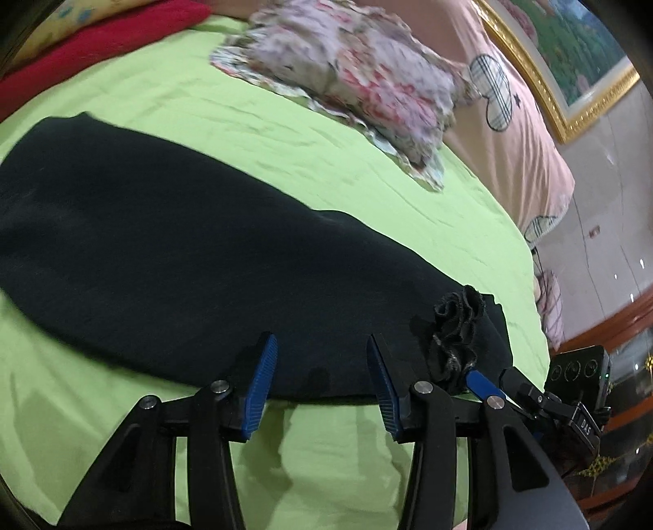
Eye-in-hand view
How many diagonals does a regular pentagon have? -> A regular pentagon has five diagonals.
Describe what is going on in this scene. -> A black garment is laid out on a bed covered with a light green sheet, with black gripper jaws reaching in from the bottom of the view. A ruffled floral pillow and a larger pink one rest on the bed. A gold-framed picture and a pale tiled surface are visible at the upper right.
From the camera, how far is the spot at pixel x=299, y=168? -> Roughly 25.5 centimeters.
Checking: how far is the black pants at x=172, y=245 from my camera right now? -> Roughly 12.7 centimeters.
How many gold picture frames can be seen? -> There is one gold picture frame.
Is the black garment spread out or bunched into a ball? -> Mostly spread out
